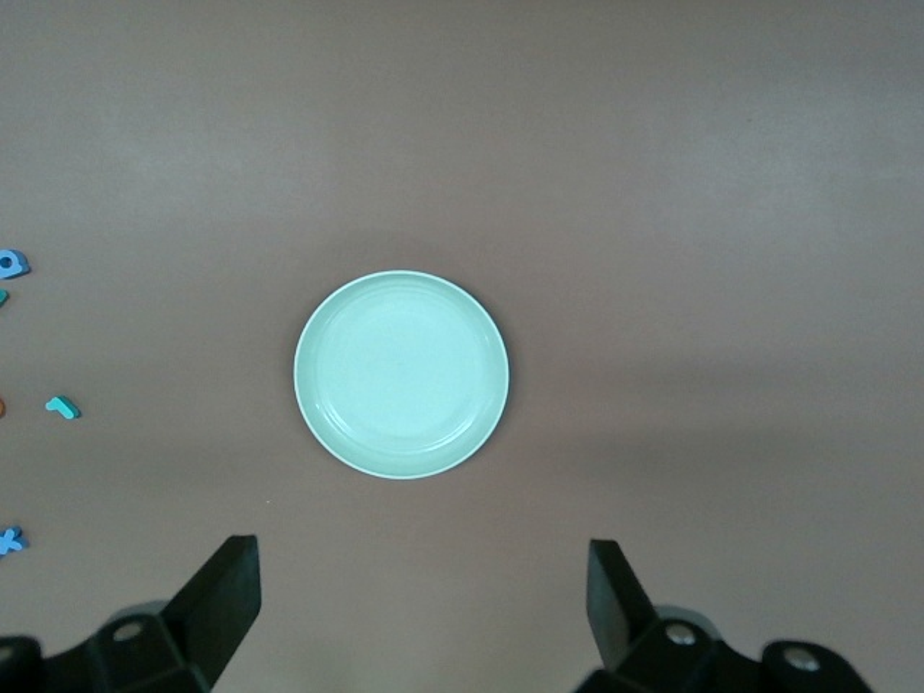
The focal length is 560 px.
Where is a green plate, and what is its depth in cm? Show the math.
Position in the image: (400, 376)
Edge pixels: (293, 374), (510, 374)
Size in the image = 510 - 293 = 217 px
Real size: about 20.0 cm
Distance = focal length * real size / size in the image = 560 * 20.0 / 217 = 51.6 cm
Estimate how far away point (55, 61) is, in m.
0.49
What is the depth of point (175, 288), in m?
0.52
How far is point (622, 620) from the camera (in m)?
0.11
